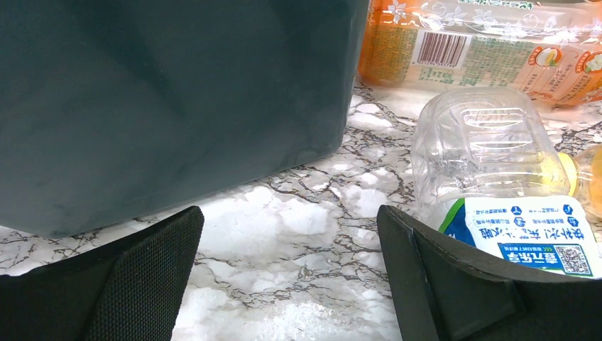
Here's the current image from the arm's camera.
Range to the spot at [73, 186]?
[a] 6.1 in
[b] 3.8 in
a
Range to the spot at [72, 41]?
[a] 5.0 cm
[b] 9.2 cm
b
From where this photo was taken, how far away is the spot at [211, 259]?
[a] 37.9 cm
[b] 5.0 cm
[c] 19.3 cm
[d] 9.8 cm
c
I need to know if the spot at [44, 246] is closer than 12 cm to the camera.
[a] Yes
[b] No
b
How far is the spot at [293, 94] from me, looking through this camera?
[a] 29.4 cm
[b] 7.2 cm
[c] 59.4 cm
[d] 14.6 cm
d
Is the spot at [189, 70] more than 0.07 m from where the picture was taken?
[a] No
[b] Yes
b
